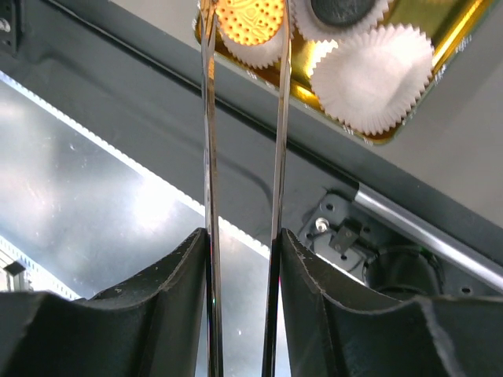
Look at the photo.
Which way should the wrist shift in the image, right or left, to go from hovering above the orange cookie seen at (250, 23) to hovering above the black cookie seen at (341, 13)?
Answer: Right
Which one, the black cookie seen at (341, 13) or the orange cookie seen at (250, 23), is not the leftmost of the two?
Answer: The black cookie
